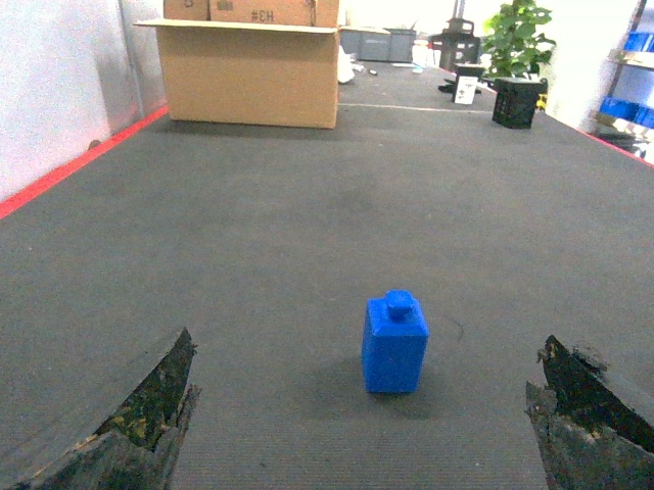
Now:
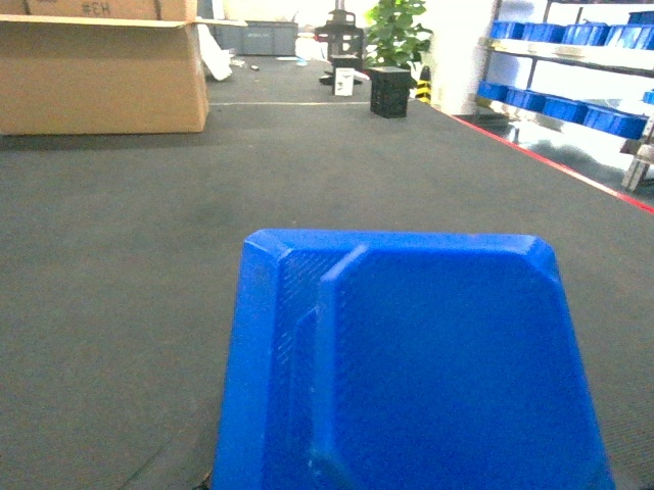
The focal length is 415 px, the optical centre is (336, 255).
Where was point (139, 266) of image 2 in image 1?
[299, 237]
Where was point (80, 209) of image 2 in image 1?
[242, 185]
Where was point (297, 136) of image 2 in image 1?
[423, 139]
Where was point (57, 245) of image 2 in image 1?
[230, 212]
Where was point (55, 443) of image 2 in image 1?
[257, 359]
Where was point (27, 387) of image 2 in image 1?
[229, 315]
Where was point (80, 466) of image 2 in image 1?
[278, 378]
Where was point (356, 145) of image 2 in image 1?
[481, 152]
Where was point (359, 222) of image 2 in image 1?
[491, 222]
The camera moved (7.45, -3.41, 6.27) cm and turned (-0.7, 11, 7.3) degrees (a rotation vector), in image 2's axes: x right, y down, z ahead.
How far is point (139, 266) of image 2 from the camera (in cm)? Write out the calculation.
In image 1: (299, 237)
Lens distortion: small
With the camera's turn undone = (299, 237) rotated by (0.7, -11, -7.3) degrees = (214, 241)
Parallax in x = 214 - 139 = 75 px
Pixels from centre = 214 - 336 = -122 px
Depth = (focal length * move right - pixels from centre * move ahead) / parallax = (415 * 7.45 - (-122) * 6.27) / 75 = (3091.75 - (-764.94)) / 75 = 3856.69 / 75 = 51.4 cm
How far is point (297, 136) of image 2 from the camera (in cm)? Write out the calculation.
In image 1: (423, 139)
Lens distortion: small
With the camera's turn undone = (423, 139) rotated by (0.7, -11, -7.3) degrees = (327, 131)
Parallax in x = 327 - 297 = 30 px
Pixels from centre = 327 - 336 = -9 px
Depth = (focal length * move right - pixels from centre * move ahead) / parallax = (415 * 7.45 - (-9) * 6.27) / 30 = (3091.75 - (-56.43)) / 30 = 3148.18 / 30 = 104.9 cm
